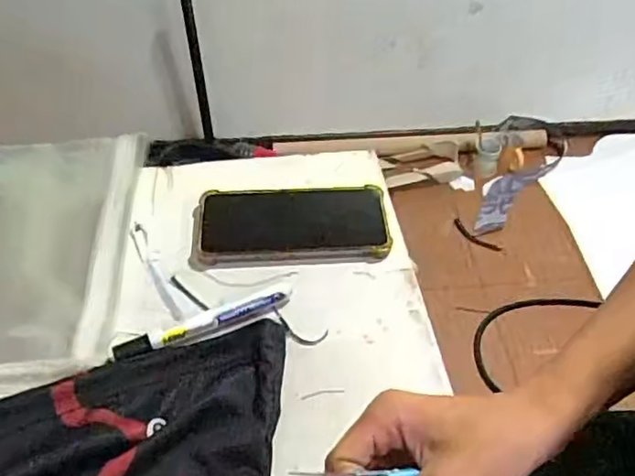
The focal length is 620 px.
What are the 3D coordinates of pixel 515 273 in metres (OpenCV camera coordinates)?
(0.538, 0.096, 1.674)

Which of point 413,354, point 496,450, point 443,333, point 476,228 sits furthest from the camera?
point 476,228

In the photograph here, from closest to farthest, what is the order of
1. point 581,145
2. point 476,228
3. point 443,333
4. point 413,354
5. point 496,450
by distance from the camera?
point 496,450, point 413,354, point 443,333, point 476,228, point 581,145

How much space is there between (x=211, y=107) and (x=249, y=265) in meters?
1.756

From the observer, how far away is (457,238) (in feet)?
5.684

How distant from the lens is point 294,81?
6.342 feet

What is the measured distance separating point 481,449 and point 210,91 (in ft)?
6.350

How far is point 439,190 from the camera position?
185.5cm

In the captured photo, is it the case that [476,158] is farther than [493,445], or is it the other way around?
[476,158]

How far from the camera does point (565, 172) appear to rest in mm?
1964

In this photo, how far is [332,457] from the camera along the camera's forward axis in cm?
32.3

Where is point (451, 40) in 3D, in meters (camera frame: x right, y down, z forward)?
(0.406, -0.597, 1.867)

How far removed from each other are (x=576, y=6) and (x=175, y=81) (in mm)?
1232

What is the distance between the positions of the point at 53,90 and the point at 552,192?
1628 millimetres

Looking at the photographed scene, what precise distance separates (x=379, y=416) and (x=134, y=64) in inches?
71.27

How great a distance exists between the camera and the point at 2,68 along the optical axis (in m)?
1.920

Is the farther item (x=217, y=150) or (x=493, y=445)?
(x=217, y=150)

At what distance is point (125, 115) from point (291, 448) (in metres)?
1.868

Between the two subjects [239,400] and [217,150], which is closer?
[239,400]

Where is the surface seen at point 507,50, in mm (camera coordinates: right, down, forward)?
(578, -569, 1877)

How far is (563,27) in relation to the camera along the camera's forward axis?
5.972 ft

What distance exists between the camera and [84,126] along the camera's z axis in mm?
2103

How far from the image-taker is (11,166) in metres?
0.626
